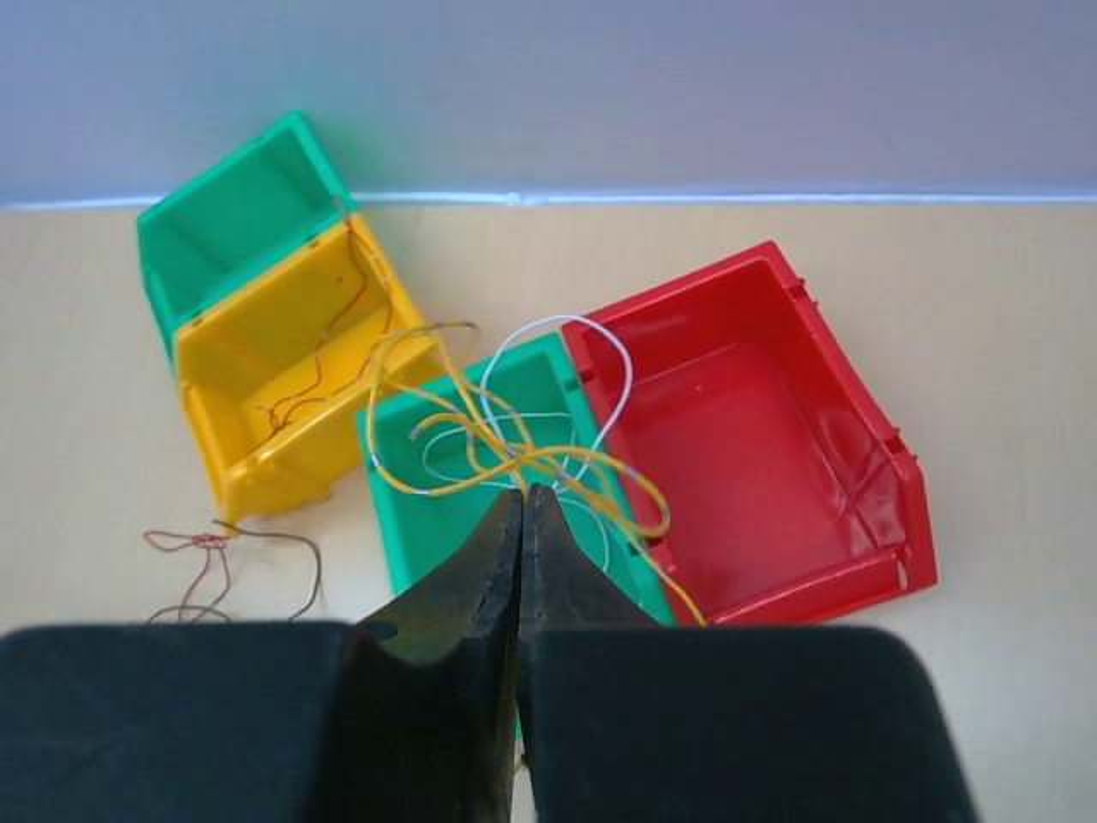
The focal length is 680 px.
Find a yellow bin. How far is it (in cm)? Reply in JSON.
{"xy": [271, 415], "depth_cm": 47.4}
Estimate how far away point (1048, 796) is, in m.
0.295
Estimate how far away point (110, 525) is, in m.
0.476
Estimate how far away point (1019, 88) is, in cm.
34.9
